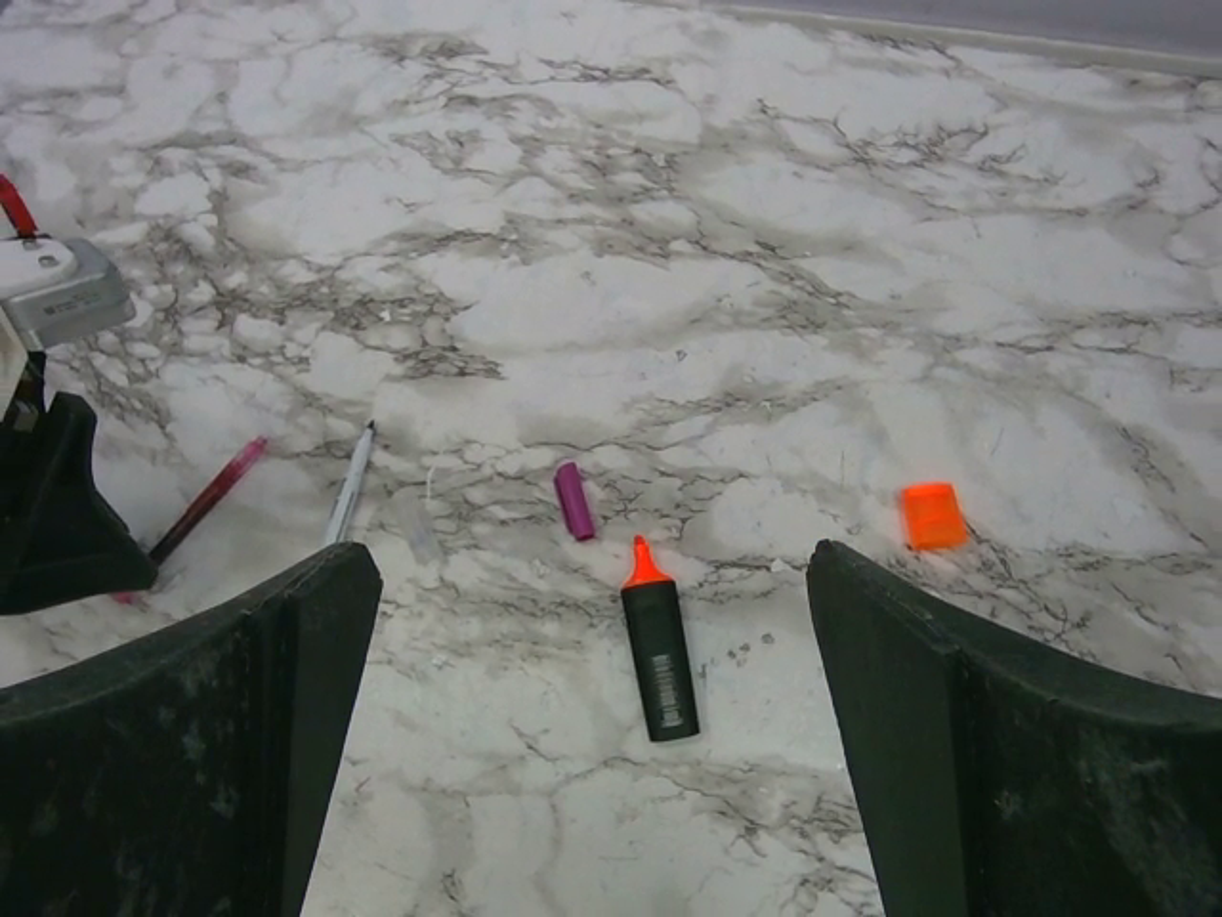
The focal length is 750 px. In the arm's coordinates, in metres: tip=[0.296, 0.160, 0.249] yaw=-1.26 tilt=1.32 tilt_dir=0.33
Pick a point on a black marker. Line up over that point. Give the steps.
Black marker: pixel (652, 597)
Where the gripper would land: (652, 711)
Gap right in the image ≈ 0.002 m
Gap up in the image ≈ 0.053 m
Image right, in the arm's axes = (cos(yaw), sin(yaw)) = (cos(-1.26), sin(-1.26)) = (0.306, -0.952)
Image up, in the arm's axes = (-sin(yaw), cos(yaw)) = (0.952, 0.306)
Move = gap right × image right + gap up × image up = 0.002 × (0.306, -0.952) + 0.053 × (0.952, 0.306) = (0.051, 0.014) m
New position = tip + move = (0.296, 0.160) + (0.051, 0.014) = (0.347, 0.174) m
Distance to move = √(0.051² + 0.014²) = 0.053 m
Lined up already (within 0.02 m)? 0.053 ≥ 0.02, so no
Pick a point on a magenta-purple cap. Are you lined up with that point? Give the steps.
Magenta-purple cap: pixel (569, 495)
Where the gripper would land: (652, 711)
Gap right in the image ≈ -0.040 m
Gap up in the image ≈ 0.111 m
Image right, in the arm's axes = (cos(yaw), sin(yaw)) = (cos(-1.26), sin(-1.26)) = (0.306, -0.952)
Image up, in the arm's axes = (-sin(yaw), cos(yaw)) = (0.952, 0.306)
Move = gap right × image right + gap up × image up = -0.040 × (0.306, -0.952) + 0.111 × (0.952, 0.306) = (0.093, 0.072) m
New position = tip + move = (0.296, 0.160) + (0.093, 0.072) = (0.389, 0.232) m
Distance to move = √(0.093² + 0.072²) = 0.118 m
Lined up (within 0.02 m)? 0.118 ≥ 0.02, so no
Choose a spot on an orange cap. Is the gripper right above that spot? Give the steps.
Orange cap: pixel (936, 524)
Where the gripper would land: (652, 711)
Gap right in the image ≈ 0.144 m
Gap up in the image ≈ 0.085 m
Image right, in the arm's axes = (cos(yaw), sin(yaw)) = (cos(-1.26), sin(-1.26)) = (0.306, -0.952)
Image up, in the arm's axes = (-sin(yaw), cos(yaw)) = (0.952, 0.306)
Move = gap right × image right + gap up × image up = 0.144 × (0.306, -0.952) + 0.085 × (0.952, 0.306) = (0.125, -0.111) m
New position = tip + move = (0.296, 0.160) + (0.125, -0.111) = (0.421, 0.049) m
Distance to move = √(0.125² + (-0.111)²) = 0.167 m
Lined up (within 0.02 m)? 0.167 ≥ 0.02, so no
